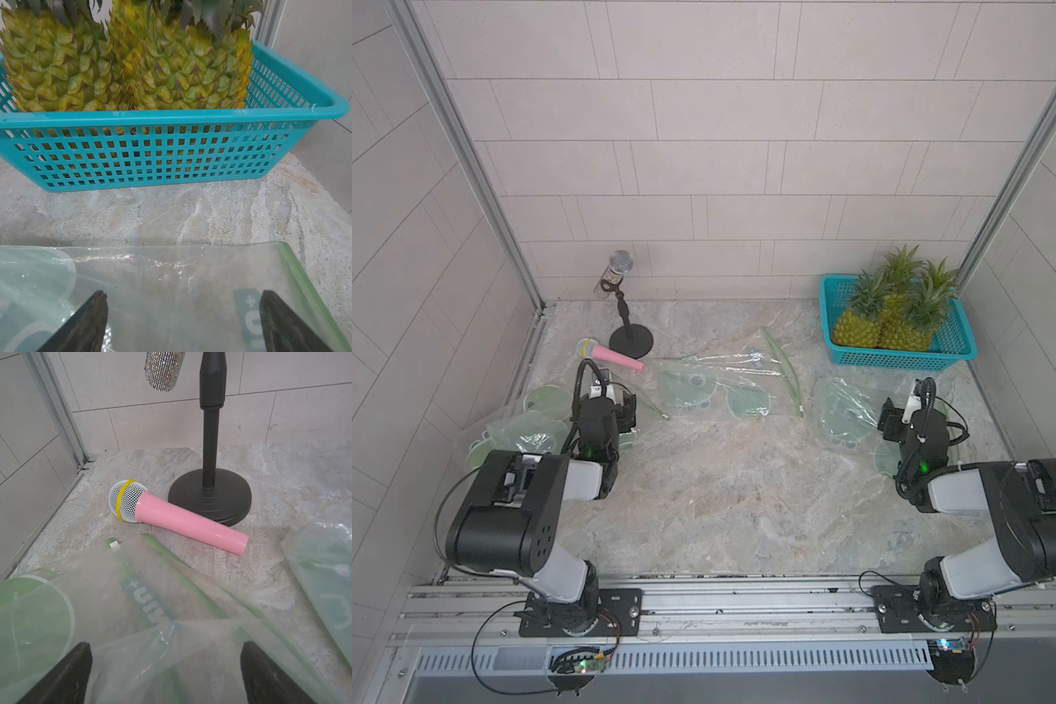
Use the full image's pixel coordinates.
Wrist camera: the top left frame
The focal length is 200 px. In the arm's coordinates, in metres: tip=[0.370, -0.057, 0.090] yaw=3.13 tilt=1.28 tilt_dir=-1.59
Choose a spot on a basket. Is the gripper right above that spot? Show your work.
Basket: pixel (138, 152)
Spot straight below the gripper: (180, 338)
Gap right in the picture ≈ -0.048 m
Gap up in the picture ≈ 0.131 m
Picture right, in the arm's axes = (cos(yaw), sin(yaw)) = (cos(3.13), sin(3.13)) = (-1.000, 0.012)
Picture up, in the arm's axes = (-sin(yaw), cos(yaw)) = (-0.012, -1.000)
Move = gap right * picture right + gap up * picture up = -0.048 * (-1.000, 0.012) + 0.131 * (-0.012, -1.000) = (0.046, -0.132) m
Goal = tip + move = (0.370, -0.057) + (0.046, -0.132) = (0.416, -0.189) m
Length of the move = sqrt(0.046^2 + (-0.132)^2) = 0.140 m
Lined up (within 0.02 m)? 0.140 >= 0.02, so no
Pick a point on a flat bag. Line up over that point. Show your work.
Flat bag: pixel (169, 267)
Spot straight below the gripper: (180, 338)
Gap right in the picture ≈ -0.012 m
Gap up in the picture ≈ 0.050 m
Picture right, in the arm's axes = (cos(yaw), sin(yaw)) = (cos(3.13), sin(3.13)) = (-1.000, 0.012)
Picture up, in the arm's axes = (-sin(yaw), cos(yaw)) = (-0.012, -1.000)
Move = gap right * picture right + gap up * picture up = -0.012 * (-1.000, 0.012) + 0.050 * (-0.012, -1.000) = (0.011, -0.050) m
Goal = tip + move = (0.370, -0.057) + (0.011, -0.050) = (0.381, -0.107) m
Length of the move = sqrt(0.011^2 + (-0.050)^2) = 0.051 m
Lined up before the move (within 0.02 m)? 0.051 >= 0.02, so no
